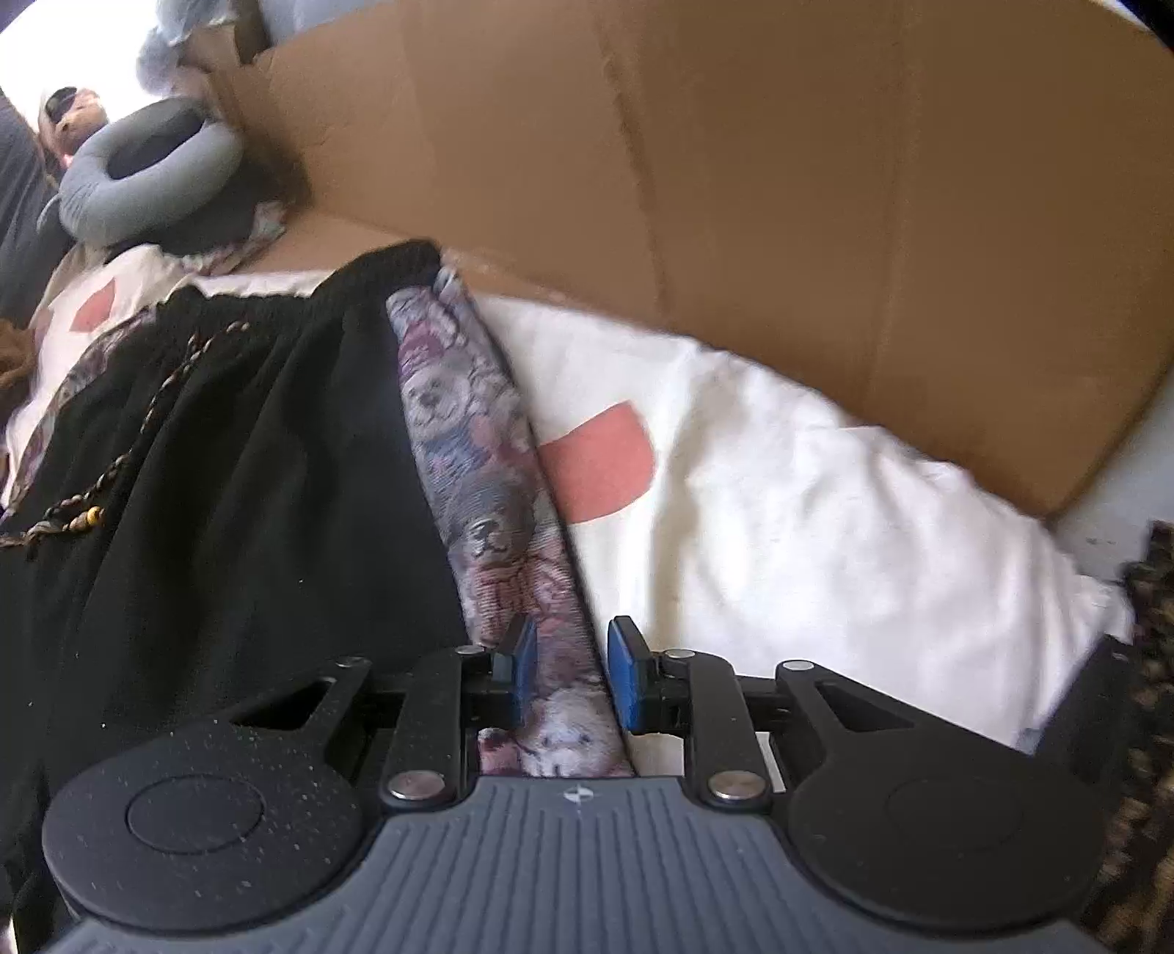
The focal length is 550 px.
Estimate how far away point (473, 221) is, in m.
0.338
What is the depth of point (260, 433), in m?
0.230
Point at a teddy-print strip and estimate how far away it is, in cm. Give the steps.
Pixel: (469, 470)
Edge pixels: (444, 545), (557, 514)
Apparent size = sqrt((557 - 444)^2 + (545 - 514)^2) = 117 px
Real size ≈ 4.2 cm
Depth = focal length * real size / apparent size = 550 * 4.2 / 117 = 19.7 cm
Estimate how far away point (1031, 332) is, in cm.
13.0
